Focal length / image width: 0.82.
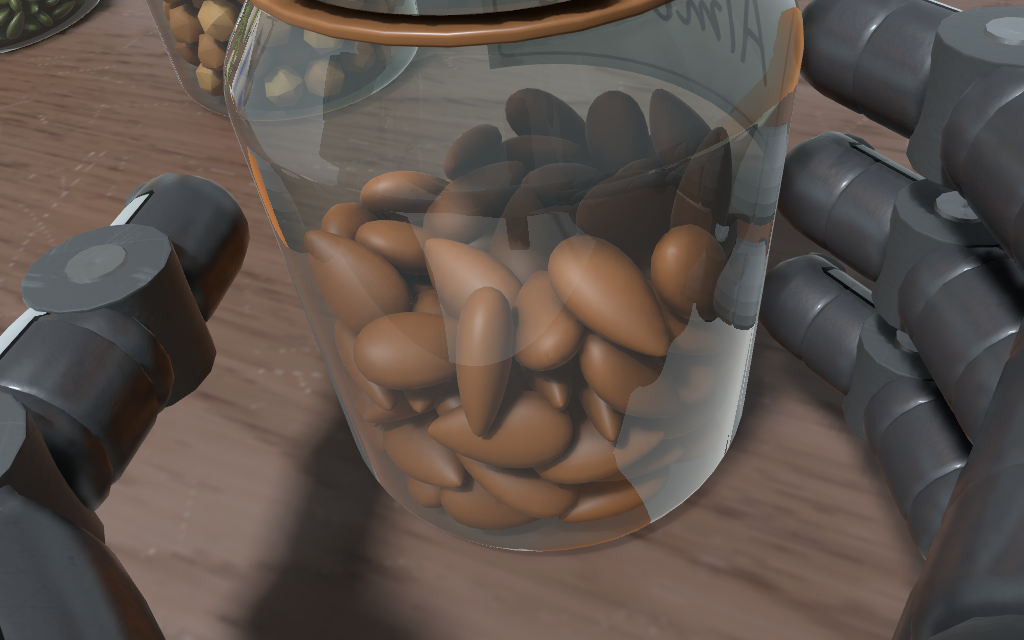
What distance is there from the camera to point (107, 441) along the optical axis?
10.0 centimetres

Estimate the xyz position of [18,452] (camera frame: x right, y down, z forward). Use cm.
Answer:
(-5.1, 1.4, 8.7)

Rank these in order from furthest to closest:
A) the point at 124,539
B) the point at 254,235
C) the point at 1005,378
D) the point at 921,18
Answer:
the point at 254,235, the point at 124,539, the point at 921,18, the point at 1005,378

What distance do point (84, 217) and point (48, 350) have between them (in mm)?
152

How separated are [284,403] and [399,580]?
0.166 feet

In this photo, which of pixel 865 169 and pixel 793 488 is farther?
pixel 793 488

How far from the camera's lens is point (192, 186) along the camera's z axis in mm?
128

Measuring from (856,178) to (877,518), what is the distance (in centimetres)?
6.6

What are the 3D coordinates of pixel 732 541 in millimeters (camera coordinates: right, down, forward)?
(39, 39, 150)

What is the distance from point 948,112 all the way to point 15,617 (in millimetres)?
106

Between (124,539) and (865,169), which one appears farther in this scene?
(124,539)

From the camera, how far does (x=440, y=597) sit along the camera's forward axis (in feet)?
0.485

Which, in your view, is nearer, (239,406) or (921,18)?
(921,18)

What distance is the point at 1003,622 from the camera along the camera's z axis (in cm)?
4.5

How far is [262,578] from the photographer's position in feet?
0.504

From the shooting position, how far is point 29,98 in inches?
11.14

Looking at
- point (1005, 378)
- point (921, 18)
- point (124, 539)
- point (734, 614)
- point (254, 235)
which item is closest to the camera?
point (1005, 378)

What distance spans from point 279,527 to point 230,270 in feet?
0.184

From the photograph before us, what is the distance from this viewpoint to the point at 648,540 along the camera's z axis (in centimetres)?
15.2

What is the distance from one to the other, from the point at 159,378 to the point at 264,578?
2.31 inches

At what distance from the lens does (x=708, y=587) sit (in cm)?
14.5

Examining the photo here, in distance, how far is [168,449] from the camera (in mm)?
176

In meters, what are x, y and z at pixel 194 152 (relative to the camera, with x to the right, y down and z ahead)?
(-0.094, -0.050, 0.251)
